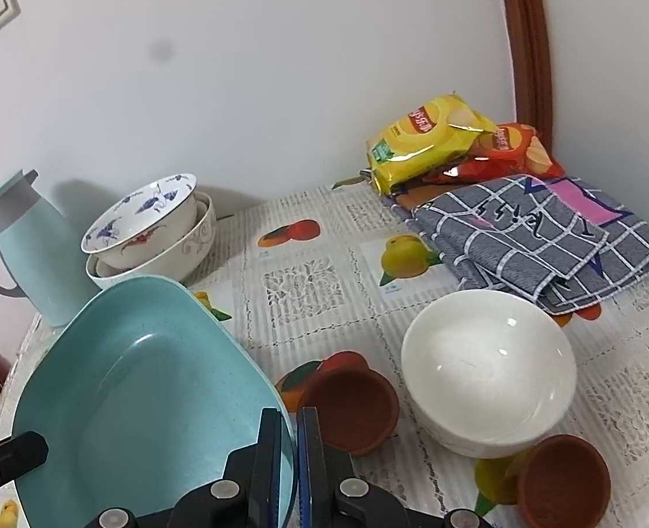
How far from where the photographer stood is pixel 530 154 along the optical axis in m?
0.409

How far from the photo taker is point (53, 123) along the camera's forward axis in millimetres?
409

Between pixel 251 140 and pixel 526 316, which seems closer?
pixel 526 316

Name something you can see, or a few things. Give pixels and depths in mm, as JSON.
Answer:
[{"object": "white bowl", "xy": [490, 373], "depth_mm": 248}]

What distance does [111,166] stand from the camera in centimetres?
47.7

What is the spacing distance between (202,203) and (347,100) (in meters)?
0.272

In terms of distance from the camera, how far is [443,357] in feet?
0.817

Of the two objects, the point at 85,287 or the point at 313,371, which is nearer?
the point at 313,371

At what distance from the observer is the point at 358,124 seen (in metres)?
0.545

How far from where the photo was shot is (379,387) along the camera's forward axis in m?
0.240

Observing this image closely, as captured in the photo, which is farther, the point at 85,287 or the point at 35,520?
the point at 85,287

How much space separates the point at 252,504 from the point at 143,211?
0.520 metres

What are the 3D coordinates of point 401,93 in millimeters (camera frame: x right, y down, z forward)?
(129, -282, 532)

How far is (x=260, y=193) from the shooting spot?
570 mm

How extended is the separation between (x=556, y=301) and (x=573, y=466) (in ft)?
0.481

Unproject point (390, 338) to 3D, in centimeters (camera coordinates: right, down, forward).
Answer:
(5.8, 6.3, 30.4)

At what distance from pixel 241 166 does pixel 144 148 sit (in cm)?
15.7

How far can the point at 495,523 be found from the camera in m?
0.165
